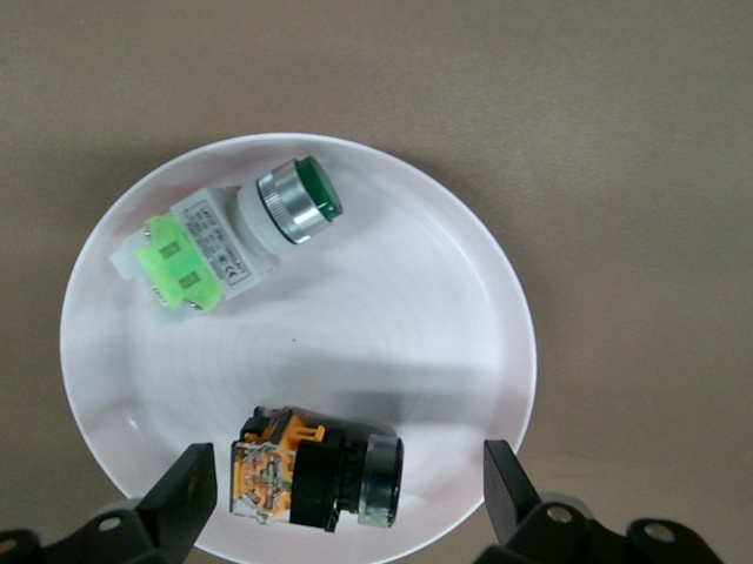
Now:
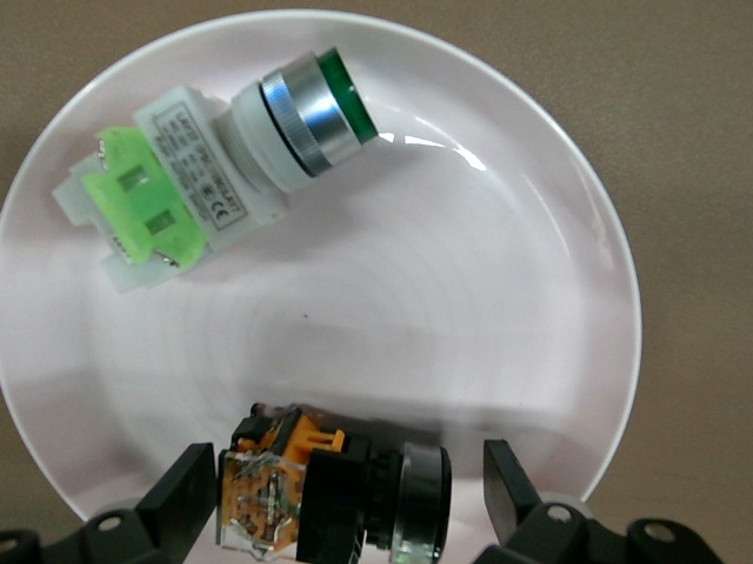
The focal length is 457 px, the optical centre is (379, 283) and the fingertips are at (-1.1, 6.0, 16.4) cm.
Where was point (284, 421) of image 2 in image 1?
[279, 420]
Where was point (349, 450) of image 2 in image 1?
[328, 440]
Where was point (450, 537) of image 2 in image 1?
[404, 504]
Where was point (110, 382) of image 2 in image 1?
[146, 391]
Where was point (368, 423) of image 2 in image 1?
[344, 418]
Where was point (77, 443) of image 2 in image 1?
[120, 438]
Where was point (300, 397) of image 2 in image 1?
[291, 401]
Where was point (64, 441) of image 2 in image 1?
[112, 438]
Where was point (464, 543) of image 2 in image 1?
[419, 513]
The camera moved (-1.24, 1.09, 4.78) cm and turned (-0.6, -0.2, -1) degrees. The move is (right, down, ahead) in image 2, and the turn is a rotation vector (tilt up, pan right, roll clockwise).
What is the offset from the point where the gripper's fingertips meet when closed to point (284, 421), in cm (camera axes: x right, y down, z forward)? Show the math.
In image 1: (279, 420)
Lens distortion: small
Without the rotation = (279, 420) rotated by (0.6, 0.2, 1) degrees = (279, 413)
Shift in y = 413 − 421 = -8 px, too small to triangulate
Estimated depth ≈ 14.7 cm
Right of the camera = (x − centre x) × depth / focal length = (284 − 379) × 14.7 / 457 = -3.1 cm
Down from the camera = (y − centre y) × depth / focal length = (421 − 283) × 14.7 / 457 = 4.4 cm
Offset = (right, down, depth) − fingertips = (-3.1, 4.4, 14.7) − (-1.1, 6.0, 16.4) = (-2.0, -1.6, -1.7) cm
Between the fingers? maybe
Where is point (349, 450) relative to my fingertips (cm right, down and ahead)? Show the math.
In image 1: (328, 440)
Lens distortion: small
Without the rotation = (328, 440) rotated by (0.6, 0.2, 1) degrees = (327, 434)
Shift in x = 327 − 349 = -22 px
Pixels from centre = 327 − 379 = -52 px
Depth = (focal length × move right − pixels from centre × move ahead) / shift = (457 × (-1.24) − (-52) × 4.78) / (-22) = (-566.68 − (-248.56)) / (-22) = -318.12 / (-22) = 14.5 cm
Right of the camera = (x − centre x) × depth / focal length = (349 − 379) × 14.5 / 457 = -1.0 cm
Down from the camera = (y − centre y) × depth / focal length = (450 − 283) × 14.5 / 457 = 5.3 cm
Offset = (right, down, depth) − fingertips = (-1.0, 5.3, 14.5) − (-1.1, 6.0, 16.4) = (0.1, -0.7, -1.9) cm
Between the fingers? yes
